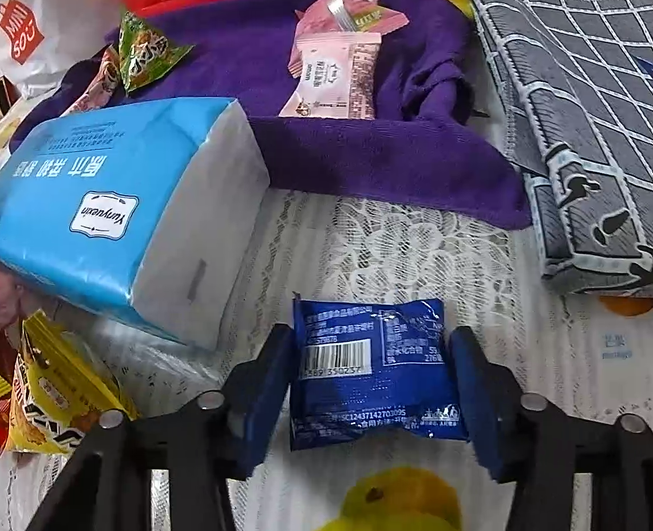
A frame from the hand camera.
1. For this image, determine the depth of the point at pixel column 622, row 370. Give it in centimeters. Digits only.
10.1
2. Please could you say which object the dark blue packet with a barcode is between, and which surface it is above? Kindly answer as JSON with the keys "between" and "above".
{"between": "the two black gripper fingers", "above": "the pale lace-patterned table covering"}
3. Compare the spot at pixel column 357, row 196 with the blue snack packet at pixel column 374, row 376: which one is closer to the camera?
blue snack packet at pixel column 374, row 376
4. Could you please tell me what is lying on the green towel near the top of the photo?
The towel is actually purple, and small wrapped snack packets, including pink ones, are lying on it.
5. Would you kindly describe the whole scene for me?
A two-fingered black gripper reaches in over a table with a pale, lace-patterned covering, with a small packet between its fingers. Around it are a large soft pack, a folded cloth with several wrapped snacks, and a grey patterned fabric item on the right. More colourful snack wrappers sit along the left side.
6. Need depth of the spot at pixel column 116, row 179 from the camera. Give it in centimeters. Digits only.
10.1
